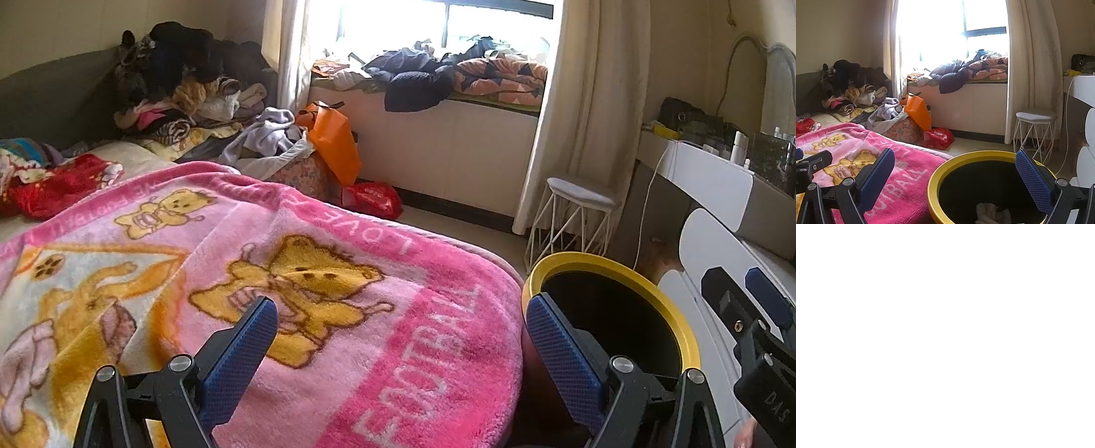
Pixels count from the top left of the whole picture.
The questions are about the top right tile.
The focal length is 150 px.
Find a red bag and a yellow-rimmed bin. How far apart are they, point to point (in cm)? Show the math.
Red bag: at (938, 138), depth ≈ 156.6 cm
Yellow-rimmed bin: at (937, 212), depth ≈ 19.0 cm
Difference in the image plane ≈ 21.8 cm
Depth difference = 156.6 - 19.0 = 137.6 cm
Straight-line distance = sqrt(difference in the image plane^2 + depth difference^2) = sqrt(21.8^2 + 137.6^2) = 139.3 cm
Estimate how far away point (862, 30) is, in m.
2.157
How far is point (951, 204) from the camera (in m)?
0.316
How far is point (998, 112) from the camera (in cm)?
149.2
